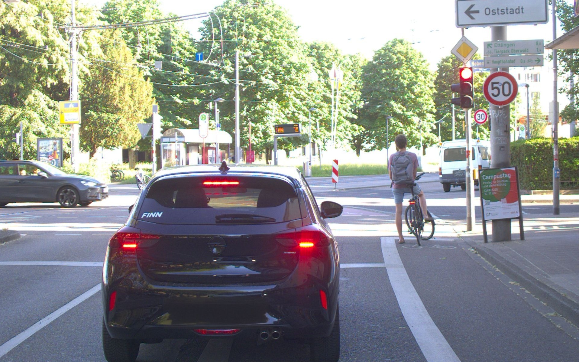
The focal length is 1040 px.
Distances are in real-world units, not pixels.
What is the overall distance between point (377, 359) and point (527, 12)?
10.9m

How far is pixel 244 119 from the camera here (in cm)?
7720

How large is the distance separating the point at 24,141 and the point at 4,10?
7.47 metres

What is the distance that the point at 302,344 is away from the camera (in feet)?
24.2

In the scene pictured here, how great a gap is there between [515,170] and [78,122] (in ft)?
86.9

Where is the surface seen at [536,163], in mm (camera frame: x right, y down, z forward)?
(8757, -608, 36770)

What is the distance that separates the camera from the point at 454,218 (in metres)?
25.2

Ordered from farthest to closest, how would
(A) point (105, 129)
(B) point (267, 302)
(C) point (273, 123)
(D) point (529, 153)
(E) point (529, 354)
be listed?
(C) point (273, 123)
(A) point (105, 129)
(D) point (529, 153)
(E) point (529, 354)
(B) point (267, 302)

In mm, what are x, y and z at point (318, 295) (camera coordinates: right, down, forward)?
(195, 771, 6997)

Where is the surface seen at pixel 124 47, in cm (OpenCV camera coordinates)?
(-1017, -817, 6374)

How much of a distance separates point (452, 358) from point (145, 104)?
188 ft

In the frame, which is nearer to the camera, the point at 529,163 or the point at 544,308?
the point at 544,308

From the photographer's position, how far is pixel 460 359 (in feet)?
25.7

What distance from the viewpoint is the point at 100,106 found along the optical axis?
63.6 meters

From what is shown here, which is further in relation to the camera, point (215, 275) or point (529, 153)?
point (529, 153)

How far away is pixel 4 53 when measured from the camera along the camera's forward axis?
58551mm

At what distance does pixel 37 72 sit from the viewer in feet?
194

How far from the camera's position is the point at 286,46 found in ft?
245

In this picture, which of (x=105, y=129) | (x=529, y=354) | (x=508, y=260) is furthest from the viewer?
(x=105, y=129)

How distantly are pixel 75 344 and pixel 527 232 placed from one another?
1341cm

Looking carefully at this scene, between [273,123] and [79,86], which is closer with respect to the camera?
[79,86]

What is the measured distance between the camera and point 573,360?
7.79 meters

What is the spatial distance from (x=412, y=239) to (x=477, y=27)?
3753 mm
